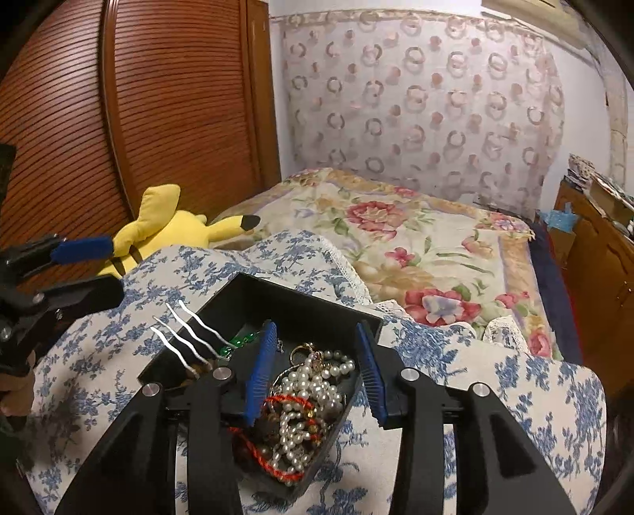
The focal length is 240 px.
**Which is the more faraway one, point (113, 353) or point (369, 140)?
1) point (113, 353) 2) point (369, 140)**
2)

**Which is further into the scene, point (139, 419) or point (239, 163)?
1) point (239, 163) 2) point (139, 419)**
1)

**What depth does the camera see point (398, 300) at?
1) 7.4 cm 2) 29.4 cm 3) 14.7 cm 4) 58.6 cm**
4)

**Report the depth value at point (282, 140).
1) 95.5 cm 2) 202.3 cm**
2)

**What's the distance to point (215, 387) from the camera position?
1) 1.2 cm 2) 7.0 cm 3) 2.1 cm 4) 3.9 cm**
2)

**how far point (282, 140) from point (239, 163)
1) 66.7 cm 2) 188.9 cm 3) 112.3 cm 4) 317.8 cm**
3)

